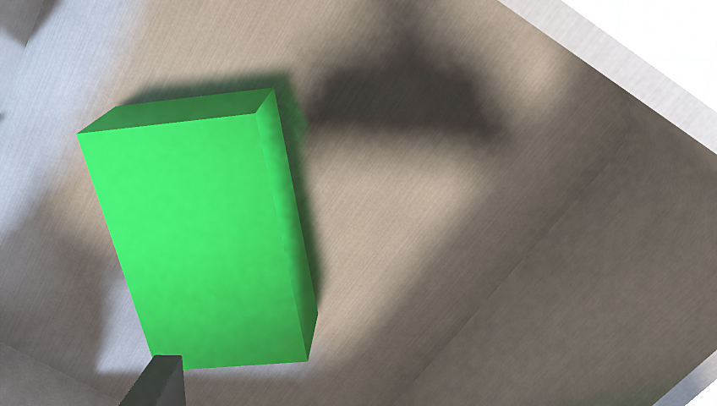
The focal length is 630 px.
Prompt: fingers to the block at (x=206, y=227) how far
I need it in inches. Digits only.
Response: 2.4

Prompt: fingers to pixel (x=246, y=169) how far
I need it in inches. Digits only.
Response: 2.6

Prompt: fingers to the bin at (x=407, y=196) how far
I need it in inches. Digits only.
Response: 2.2

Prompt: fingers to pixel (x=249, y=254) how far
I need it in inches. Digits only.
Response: 1.9

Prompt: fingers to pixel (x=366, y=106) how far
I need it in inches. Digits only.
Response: 3.0

